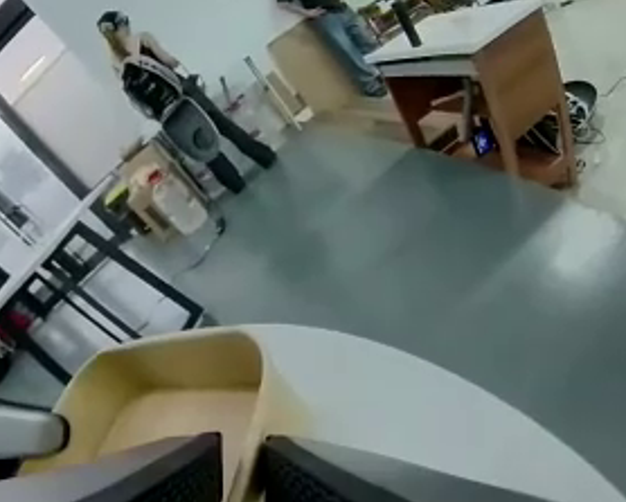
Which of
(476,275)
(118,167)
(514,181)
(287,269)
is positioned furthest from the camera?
(118,167)

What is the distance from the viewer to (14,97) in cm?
248.8

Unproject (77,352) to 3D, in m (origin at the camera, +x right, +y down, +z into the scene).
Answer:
(-1.768, 0.770, 2.134)

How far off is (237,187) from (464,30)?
2.003m

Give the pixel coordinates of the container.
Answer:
(172, 377)

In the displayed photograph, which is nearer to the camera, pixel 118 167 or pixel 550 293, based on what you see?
pixel 550 293

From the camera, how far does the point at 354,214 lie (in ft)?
4.898

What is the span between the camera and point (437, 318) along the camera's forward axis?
91.6 cm

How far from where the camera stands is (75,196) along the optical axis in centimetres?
312.1

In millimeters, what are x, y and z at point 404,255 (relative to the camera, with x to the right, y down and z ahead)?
(307, 14, 1159)

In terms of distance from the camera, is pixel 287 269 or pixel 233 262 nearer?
pixel 287 269

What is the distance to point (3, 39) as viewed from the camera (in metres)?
2.198

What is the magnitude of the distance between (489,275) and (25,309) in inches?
171.93

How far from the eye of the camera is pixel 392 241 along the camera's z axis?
1.235 metres

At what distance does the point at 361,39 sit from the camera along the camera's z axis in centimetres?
309.3

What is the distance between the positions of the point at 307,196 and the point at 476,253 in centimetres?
105.8

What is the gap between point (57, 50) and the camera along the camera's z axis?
98.51 inches

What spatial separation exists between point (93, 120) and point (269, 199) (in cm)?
229.8
